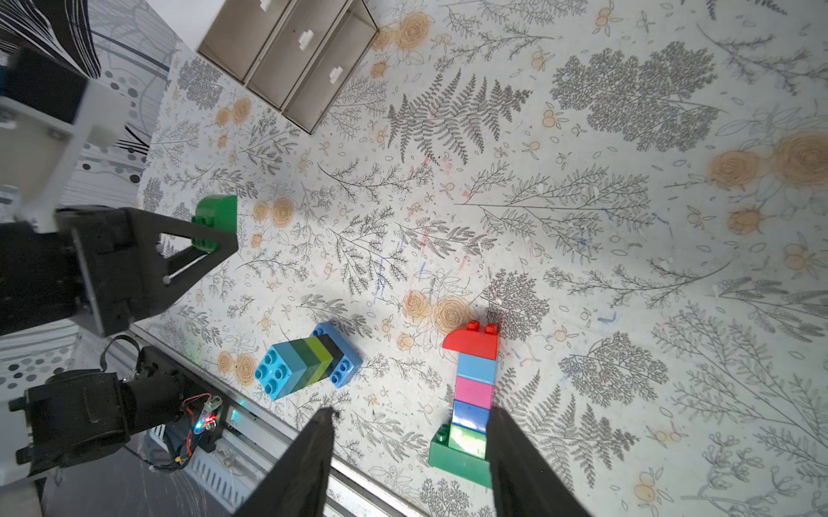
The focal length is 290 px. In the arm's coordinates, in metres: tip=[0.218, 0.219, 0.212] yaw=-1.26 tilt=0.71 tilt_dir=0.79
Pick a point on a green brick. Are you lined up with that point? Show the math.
Green brick: pixel (450, 460)
Going straight down, the gripper lands at: (484, 352)
Offset right in the picture ≈ -0.033 m
Offset up in the picture ≈ -0.087 m
Picture right, in the arm's axes = (cos(yaw), sin(yaw)) = (cos(-1.26), sin(-1.26)) = (0.306, -0.952)
Picture up, in the arm's axes = (-sin(yaw), cos(yaw)) = (0.952, 0.306)
Move = offset right × picture right + offset up × picture up = -0.033 × (0.306, -0.952) + (-0.087) × (0.952, 0.306) = (-0.093, 0.005) m
Target = tip + move = (0.218, 0.219) + (-0.093, 0.005) = (0.125, 0.224) m
Distance to move = √((-0.093)² + 0.005²) = 0.093 m
Lined up (within 0.02 m)? 0.093 ≥ 0.02, so no
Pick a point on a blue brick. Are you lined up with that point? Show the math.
Blue brick: pixel (475, 369)
Going straight down, the gripper lands at: (484, 352)
Offset right in the picture ≈ -0.008 m
Offset up in the picture ≈ -0.013 m
Picture right, in the arm's axes = (cos(yaw), sin(yaw)) = (cos(-1.26), sin(-1.26)) = (0.306, -0.952)
Picture up, in the arm's axes = (-sin(yaw), cos(yaw)) = (0.952, 0.306)
Move = offset right × picture right + offset up × picture up = -0.008 × (0.306, -0.952) + (-0.013) × (0.952, 0.306) = (-0.015, 0.004) m
Target = tip + move = (0.218, 0.219) + (-0.015, 0.004) = (0.203, 0.223) m
Distance to move = √((-0.015)² + 0.004²) = 0.016 m
Lined up (within 0.02 m)? 0.016 < 0.02, so yes
